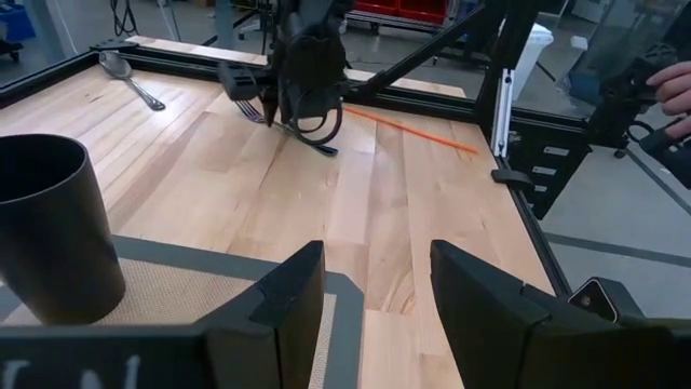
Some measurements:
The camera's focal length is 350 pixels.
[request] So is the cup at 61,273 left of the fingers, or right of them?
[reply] left
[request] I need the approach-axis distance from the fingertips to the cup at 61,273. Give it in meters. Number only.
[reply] 0.103
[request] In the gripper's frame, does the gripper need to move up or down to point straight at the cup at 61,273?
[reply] down
